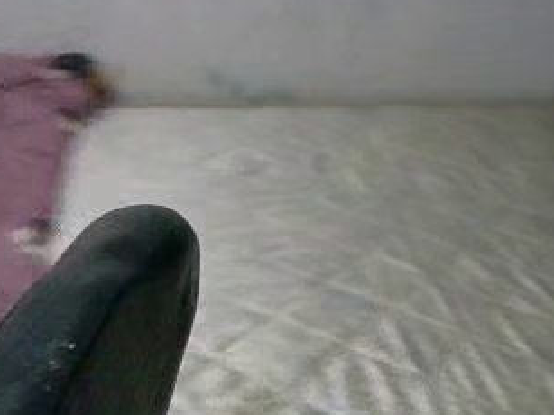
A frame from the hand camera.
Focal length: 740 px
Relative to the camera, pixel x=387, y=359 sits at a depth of 77.4 centimetres.
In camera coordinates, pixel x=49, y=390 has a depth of 6.5 centimetres.
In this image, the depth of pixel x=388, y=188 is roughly 115.9 centimetres.
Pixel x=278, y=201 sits 110.7 centimetres from the camera.
